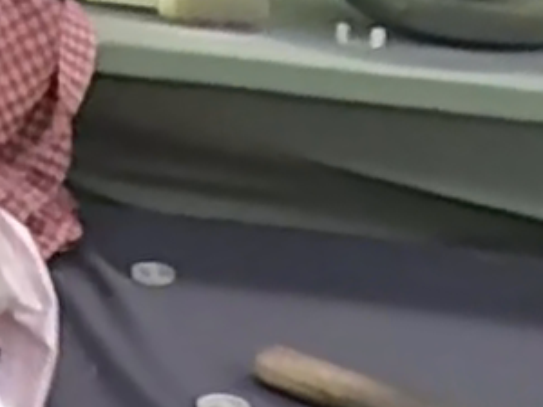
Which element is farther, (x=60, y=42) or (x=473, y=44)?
(x=473, y=44)

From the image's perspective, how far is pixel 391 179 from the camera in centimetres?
119.0

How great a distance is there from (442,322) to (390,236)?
0.783 ft

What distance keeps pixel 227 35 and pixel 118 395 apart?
0.36 metres

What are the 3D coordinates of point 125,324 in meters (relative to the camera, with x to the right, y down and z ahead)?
(-0.106, 0.089, 0.967)

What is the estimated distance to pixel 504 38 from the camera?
1.09 meters

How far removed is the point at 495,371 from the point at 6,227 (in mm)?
360

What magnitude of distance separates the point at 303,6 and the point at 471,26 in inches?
5.41

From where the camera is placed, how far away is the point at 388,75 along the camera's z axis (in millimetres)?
1052

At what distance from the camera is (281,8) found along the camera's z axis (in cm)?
112.3

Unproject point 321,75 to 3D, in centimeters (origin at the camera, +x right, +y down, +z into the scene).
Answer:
(3.9, -10.1, 106.5)

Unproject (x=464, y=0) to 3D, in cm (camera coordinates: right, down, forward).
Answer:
(15.3, -16.1, 109.0)

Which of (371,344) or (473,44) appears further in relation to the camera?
(473,44)

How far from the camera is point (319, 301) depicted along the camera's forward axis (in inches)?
41.35

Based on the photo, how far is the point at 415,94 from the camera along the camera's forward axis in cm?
107.8

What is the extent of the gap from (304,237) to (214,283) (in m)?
0.18

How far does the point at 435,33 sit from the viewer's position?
1.10 metres

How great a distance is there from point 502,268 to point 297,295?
206mm

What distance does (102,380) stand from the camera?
87.5cm

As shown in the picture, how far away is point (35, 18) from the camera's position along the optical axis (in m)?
0.96
